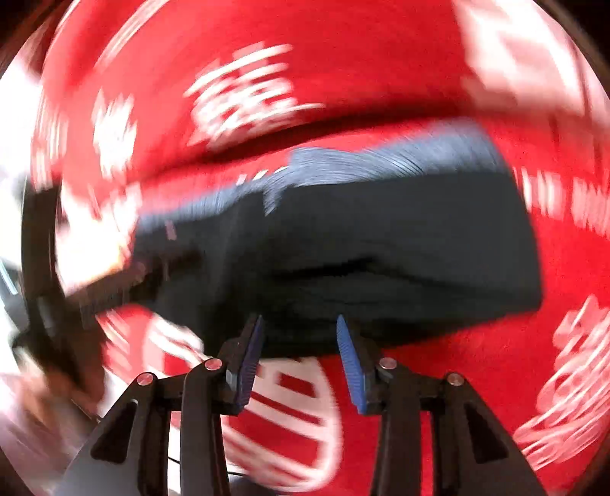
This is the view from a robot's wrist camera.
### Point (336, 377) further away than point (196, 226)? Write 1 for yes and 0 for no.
0

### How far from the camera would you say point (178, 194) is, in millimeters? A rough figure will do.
around 387 millimeters

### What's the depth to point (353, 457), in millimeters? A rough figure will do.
around 142 millimeters

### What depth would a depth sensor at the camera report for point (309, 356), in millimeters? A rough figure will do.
around 182 millimeters

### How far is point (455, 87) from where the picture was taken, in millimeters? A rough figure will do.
around 148 millimeters

